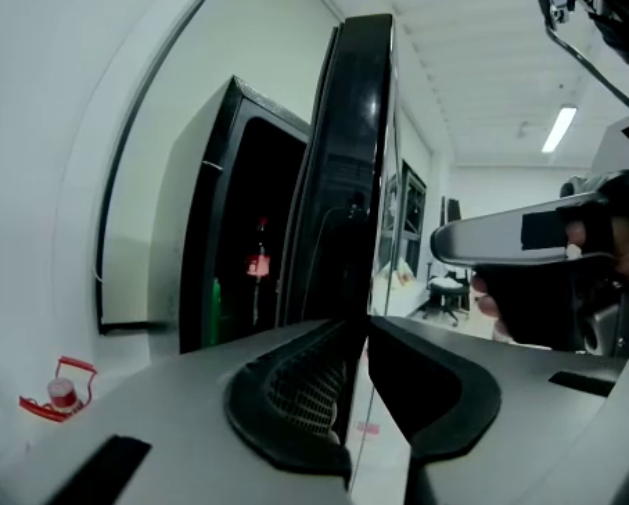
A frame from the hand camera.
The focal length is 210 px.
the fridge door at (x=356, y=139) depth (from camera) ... 98 mm
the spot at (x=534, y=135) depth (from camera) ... 1641 mm
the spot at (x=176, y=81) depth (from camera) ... 591 mm
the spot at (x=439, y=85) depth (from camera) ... 1757 mm
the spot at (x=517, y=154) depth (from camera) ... 2131 mm
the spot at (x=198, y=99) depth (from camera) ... 678 mm
